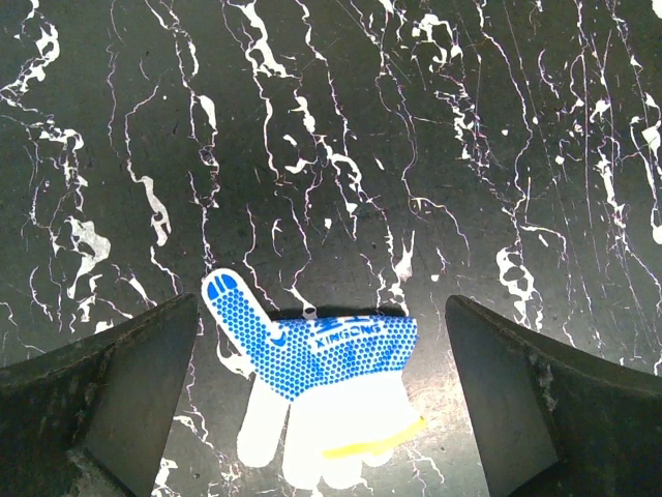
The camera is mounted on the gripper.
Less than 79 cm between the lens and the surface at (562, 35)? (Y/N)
Y.

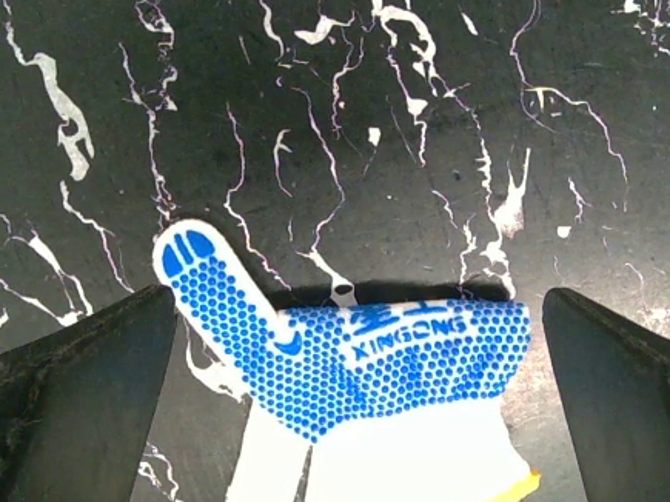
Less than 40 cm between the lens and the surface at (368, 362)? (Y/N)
Y.

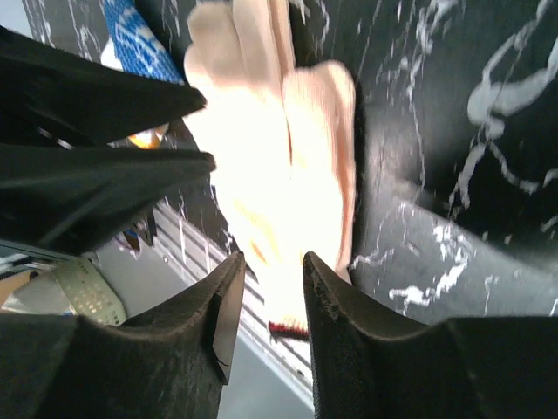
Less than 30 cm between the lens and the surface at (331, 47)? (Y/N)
Y.

